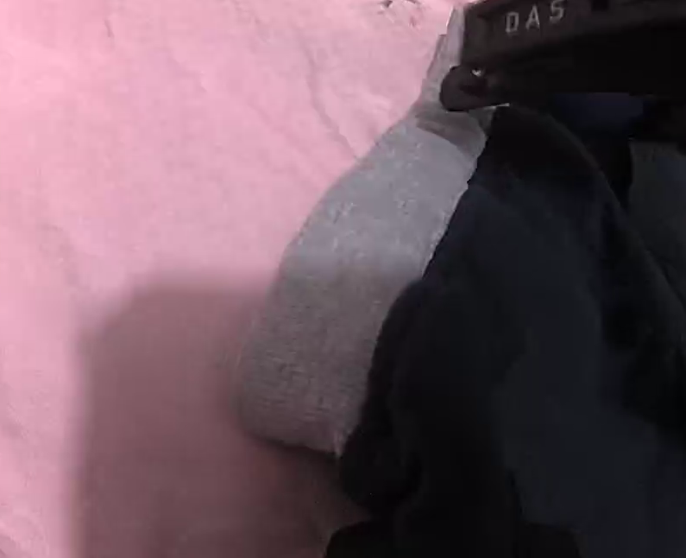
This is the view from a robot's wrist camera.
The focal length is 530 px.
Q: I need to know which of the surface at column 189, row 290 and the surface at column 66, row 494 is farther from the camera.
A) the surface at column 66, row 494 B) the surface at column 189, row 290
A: B)
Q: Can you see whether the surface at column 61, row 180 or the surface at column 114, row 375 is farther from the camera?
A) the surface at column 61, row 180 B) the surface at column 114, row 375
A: A)
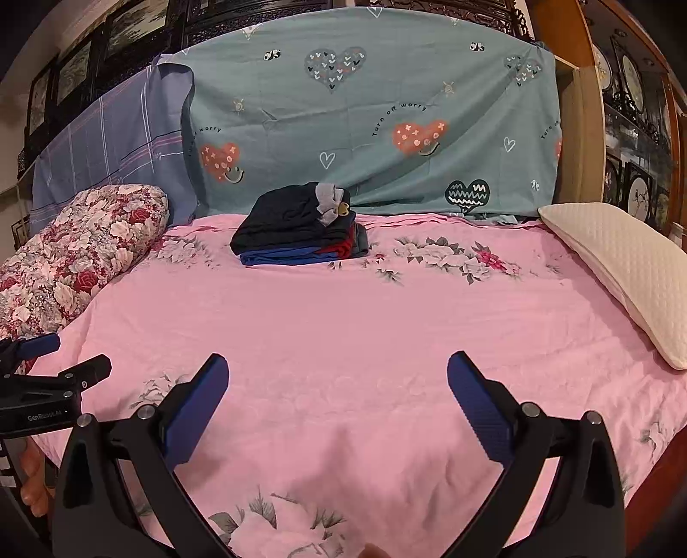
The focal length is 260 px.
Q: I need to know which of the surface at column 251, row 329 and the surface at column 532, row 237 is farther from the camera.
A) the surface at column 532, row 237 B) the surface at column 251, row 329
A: A)
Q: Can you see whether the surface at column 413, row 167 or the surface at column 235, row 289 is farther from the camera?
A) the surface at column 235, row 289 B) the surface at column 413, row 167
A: B)
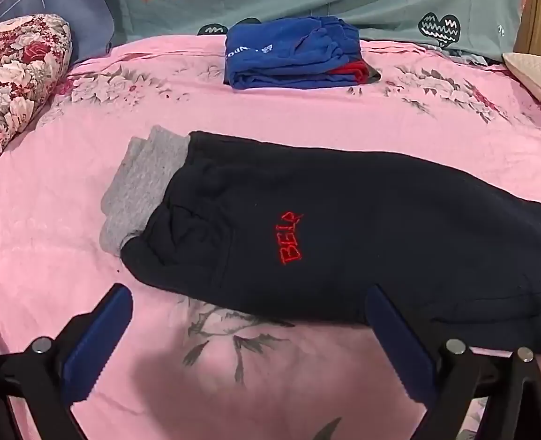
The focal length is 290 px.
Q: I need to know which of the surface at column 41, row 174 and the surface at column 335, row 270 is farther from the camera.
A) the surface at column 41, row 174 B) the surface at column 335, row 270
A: A)
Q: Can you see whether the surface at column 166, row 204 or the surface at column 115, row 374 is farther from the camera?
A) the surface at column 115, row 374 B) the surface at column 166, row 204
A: B)
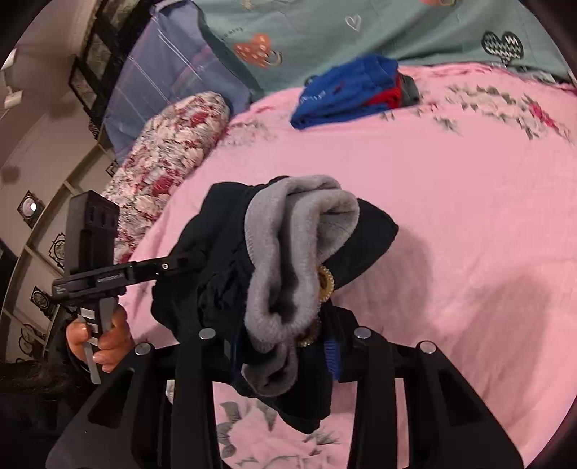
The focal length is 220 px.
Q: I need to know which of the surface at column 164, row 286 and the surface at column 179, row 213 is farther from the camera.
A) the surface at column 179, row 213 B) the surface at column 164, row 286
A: A)
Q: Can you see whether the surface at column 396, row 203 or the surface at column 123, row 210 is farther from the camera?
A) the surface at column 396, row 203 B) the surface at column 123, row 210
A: B)
